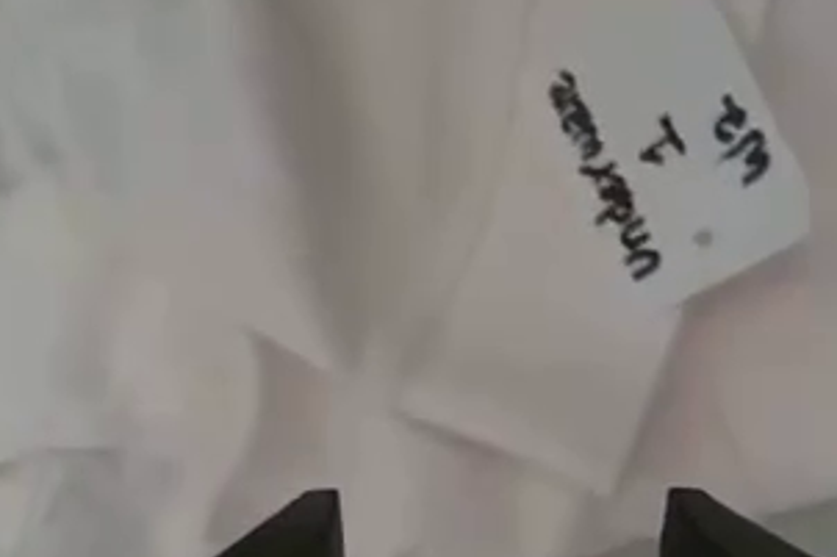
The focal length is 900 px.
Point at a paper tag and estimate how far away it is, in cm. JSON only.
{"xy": [641, 95], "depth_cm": 15.7}
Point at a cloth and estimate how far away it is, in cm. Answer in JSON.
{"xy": [234, 378], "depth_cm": 19.2}
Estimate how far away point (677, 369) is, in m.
0.159
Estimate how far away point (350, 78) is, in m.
0.184
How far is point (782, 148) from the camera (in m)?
0.149
